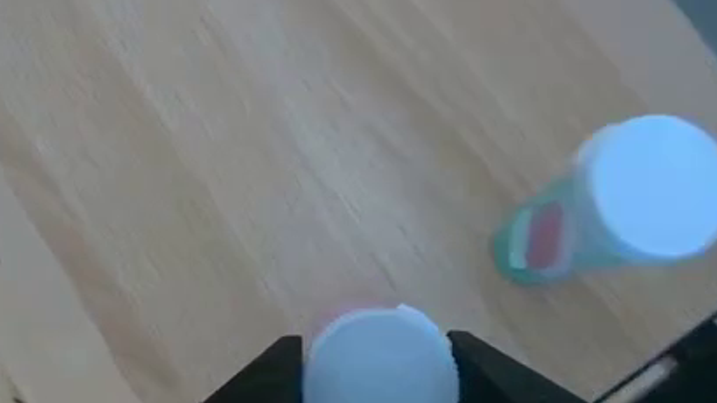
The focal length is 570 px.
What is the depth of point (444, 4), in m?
0.169
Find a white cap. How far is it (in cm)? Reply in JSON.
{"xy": [379, 370], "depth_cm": 9.6}
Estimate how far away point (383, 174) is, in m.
0.161
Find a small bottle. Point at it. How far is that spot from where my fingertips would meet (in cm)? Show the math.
Where the fingertips would meet: pixel (374, 362), depth ≈ 10.9 cm
Small bottle: pixel (637, 209), depth ≈ 9.8 cm
Ahead = object depth - fingertip depth = 9.8 - 10.9 = -1.1 cm
Right of the fingertips ≈ 4.5 cm
Down from the fingertips ≈ -2.8 cm
Total distance = √(ahead² + right² + down²) = √((-1.1)² + 4.5² + (-2.8)²) = 5.4 cm
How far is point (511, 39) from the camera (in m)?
0.167
